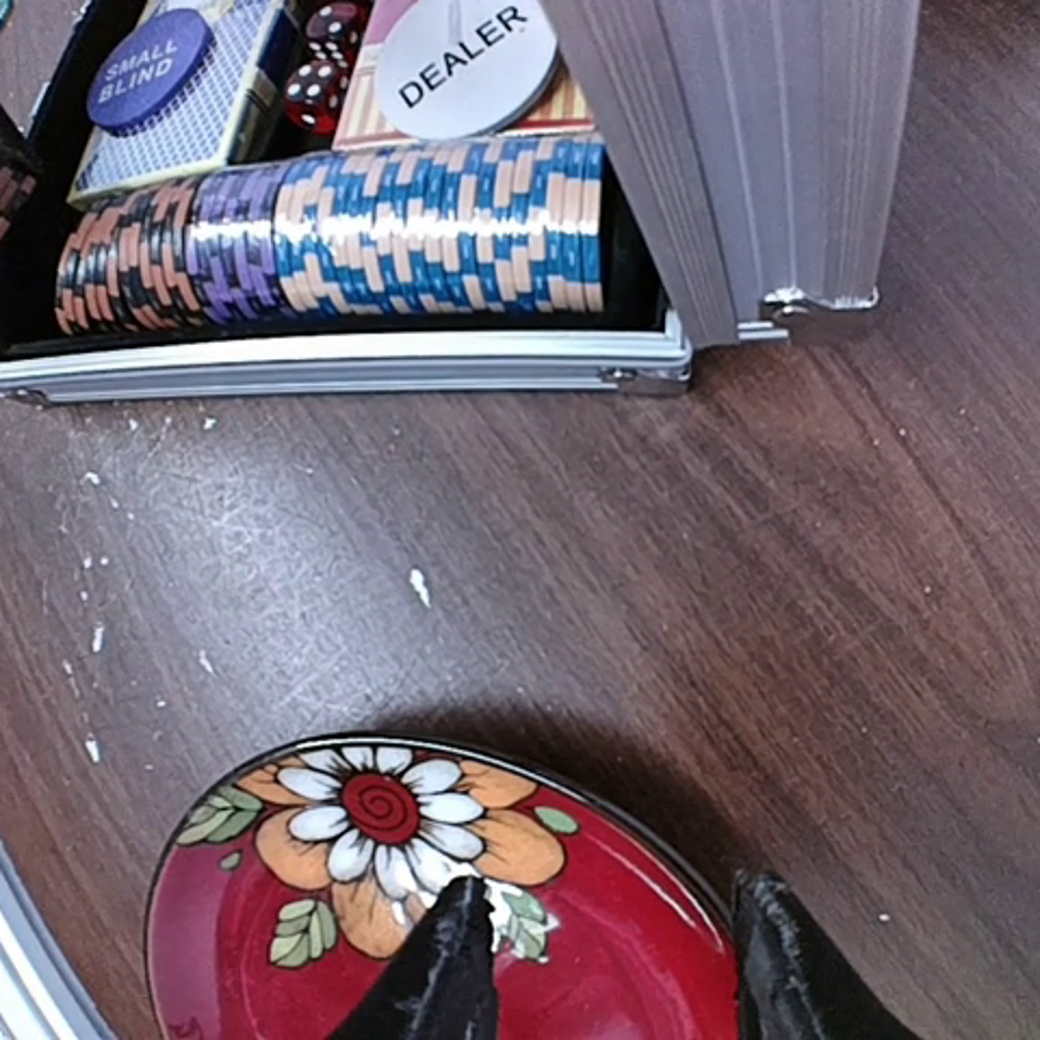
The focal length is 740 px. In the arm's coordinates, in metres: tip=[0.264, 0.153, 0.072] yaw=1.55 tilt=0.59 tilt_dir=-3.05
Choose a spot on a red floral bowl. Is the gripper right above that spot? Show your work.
Red floral bowl: pixel (300, 872)
Spot straight below the gripper: (632, 828)
Error right in the image ≈ -0.081 m
Error up in the image ≈ -0.019 m
Image right, in the arm's axes = (cos(yaw), sin(yaw)) = (cos(1.55), sin(1.55)) = (0.021, 1.000)
Image up, in the arm's axes = (-sin(yaw), cos(yaw)) = (-1.000, 0.021)
Move = error right * image right + error up * image up = -0.081 * (0.021, 1.000) + (-0.019) * (-1.000, 0.021) = (0.017, -0.081) m
New position = tip + move = (0.264, 0.153) + (0.017, -0.081) = (0.281, 0.072) m
Length of the move = sqrt(0.017^2 + (-0.081)^2) = 0.083 m
Lined up (within 0.02 m)? 0.083 >= 0.02, so no
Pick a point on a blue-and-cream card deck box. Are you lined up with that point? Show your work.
Blue-and-cream card deck box: pixel (185, 96)
Spot straight below the gripper: (632, 828)
Error right in the image ≈ -0.122 m
Error up in the image ≈ 0.188 m
Image right, in the arm's axes = (cos(yaw), sin(yaw)) = (cos(1.55), sin(1.55)) = (0.021, 1.000)
Image up, in the arm's axes = (-sin(yaw), cos(yaw)) = (-1.000, 0.021)
Move = error right * image right + error up * image up = -0.122 * (0.021, 1.000) + 0.188 * (-1.000, 0.021) = (-0.191, -0.118) m
New position = tip + move = (0.264, 0.153) + (-0.191, -0.118) = (0.073, 0.035) m
Length of the move = sqrt((-0.191)^2 + (-0.118)^2) = 0.225 m
Lined up (within 0.02 m)? 0.225 >= 0.02, so no
